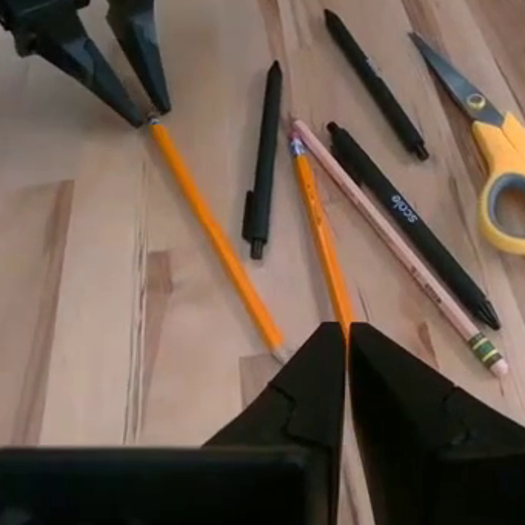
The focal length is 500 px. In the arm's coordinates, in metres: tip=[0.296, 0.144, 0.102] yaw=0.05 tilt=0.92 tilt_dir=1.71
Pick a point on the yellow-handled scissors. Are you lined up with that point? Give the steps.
Yellow-handled scissors: at (522, 159)
Where the gripper would land if lowered vertically: (361, 445)
Gap right in the picture ~ 0.090 m
Gap up in the picture ~ 0.139 m
Picture right, in the arm's axes = (cos(yaw), sin(yaw)) = (cos(0.05), sin(0.05)) = (0.999, 0.050)
Picture up, in the arm's axes = (-sin(yaw), cos(yaw)) = (-0.050, 0.999)
Move = gap right * picture right + gap up * picture up = 0.090 * (0.999, 0.050) + 0.139 * (-0.050, 0.999) = (0.083, 0.143) m
New position = tip + move = (0.296, 0.144) + (0.083, 0.143) = (0.379, 0.287) m
Length of the move = sqrt(0.083**2 + 0.143**2) = 0.165 m
Lined up (within 0.02 m)? 0.165 >= 0.02, so no
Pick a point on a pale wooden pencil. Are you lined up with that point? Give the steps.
Pale wooden pencil: at (488, 354)
Where the gripper would land if lowered vertically: (361, 445)
Gap right in the picture ~ 0.056 m
Gap up in the picture ~ 0.036 m
Picture right, in the arm's axes = (cos(yaw), sin(yaw)) = (cos(0.05), sin(0.05)) = (0.999, 0.050)
Picture up, in the arm's axes = (-sin(yaw), cos(yaw)) = (-0.050, 0.999)
Move = gap right * picture right + gap up * picture up = 0.056 * (0.999, 0.050) + 0.036 * (-0.050, 0.999) = (0.054, 0.039) m
New position = tip + move = (0.296, 0.144) + (0.054, 0.039) = (0.350, 0.183) m
Length of the move = sqrt(0.054**2 + 0.039**2) = 0.067 m
Lined up (within 0.02 m)? 0.067 >= 0.02, so no
